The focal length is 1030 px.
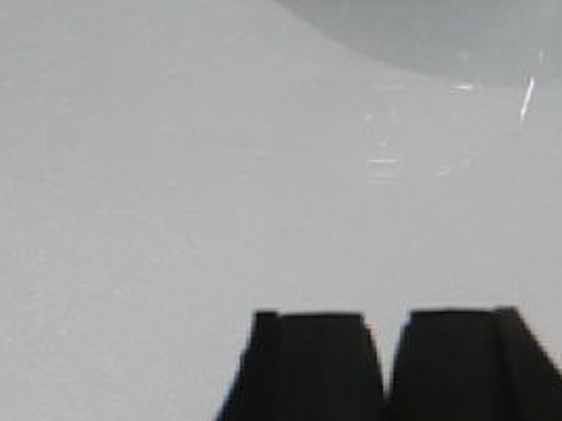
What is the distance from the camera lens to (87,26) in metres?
0.533

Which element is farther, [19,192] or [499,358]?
[19,192]

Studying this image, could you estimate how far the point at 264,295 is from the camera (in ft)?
1.313

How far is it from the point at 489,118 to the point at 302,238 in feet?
0.395

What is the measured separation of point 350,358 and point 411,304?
0.293 m

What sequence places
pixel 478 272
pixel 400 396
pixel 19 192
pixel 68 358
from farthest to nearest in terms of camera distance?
pixel 19 192, pixel 478 272, pixel 68 358, pixel 400 396

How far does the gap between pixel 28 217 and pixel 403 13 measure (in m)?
0.232

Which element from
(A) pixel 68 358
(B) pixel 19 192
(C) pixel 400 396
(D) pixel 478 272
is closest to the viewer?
(C) pixel 400 396

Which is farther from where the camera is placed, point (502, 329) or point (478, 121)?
point (478, 121)

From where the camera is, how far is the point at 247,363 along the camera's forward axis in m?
0.106

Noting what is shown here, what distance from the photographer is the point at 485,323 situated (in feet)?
0.366

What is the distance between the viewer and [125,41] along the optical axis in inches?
20.59

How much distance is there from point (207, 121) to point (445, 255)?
0.132 metres

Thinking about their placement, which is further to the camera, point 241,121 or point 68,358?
point 241,121

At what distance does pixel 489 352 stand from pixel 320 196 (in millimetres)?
333

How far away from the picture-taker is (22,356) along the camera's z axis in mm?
381

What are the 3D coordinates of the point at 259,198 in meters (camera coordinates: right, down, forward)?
(-0.009, -0.005, 0.438)

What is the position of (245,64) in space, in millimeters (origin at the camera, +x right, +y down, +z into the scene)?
(-18, -72, 511)

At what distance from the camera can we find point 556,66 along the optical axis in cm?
51.6

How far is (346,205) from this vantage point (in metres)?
0.435

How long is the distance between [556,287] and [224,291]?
12.8 centimetres

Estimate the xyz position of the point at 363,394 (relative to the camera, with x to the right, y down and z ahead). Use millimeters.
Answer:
(8, 17, 101)

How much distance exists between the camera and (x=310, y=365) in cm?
10.5
